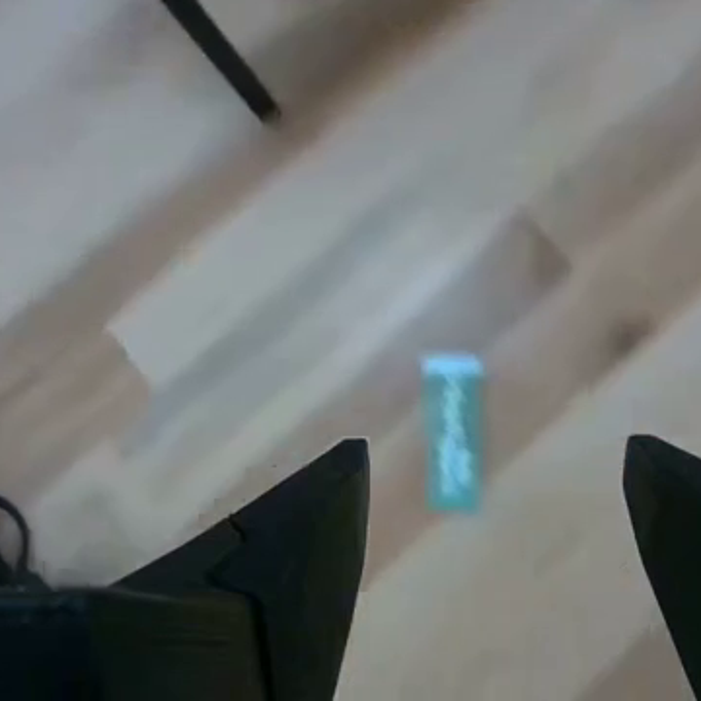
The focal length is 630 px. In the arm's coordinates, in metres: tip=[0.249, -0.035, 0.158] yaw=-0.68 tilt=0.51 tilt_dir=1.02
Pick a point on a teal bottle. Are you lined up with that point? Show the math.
Teal bottle: at (452, 433)
Where the gripper would land: (491, 462)
Error right in the image ≈ -0.016 m
Error up in the image ≈ 0.013 m
Image right, in the arm's axes = (cos(yaw), sin(yaw)) = (cos(-0.68), sin(-0.68)) = (0.778, -0.629)
Image up, in the arm's axes = (-sin(yaw), cos(yaw)) = (0.629, 0.778)
Move = error right × image right + error up × image up = -0.016 × (0.778, -0.629) + 0.013 × (0.629, 0.778) = (-0.004, 0.020) m
Target = tip + move = (0.249, -0.035) + (-0.004, 0.020) = (0.245, -0.015) m
Distance to move = √((-0.004)² + 0.020²) = 0.02040 m
Lined up (within 0.02 m)? 0.02040 ≥ 0.02, so no
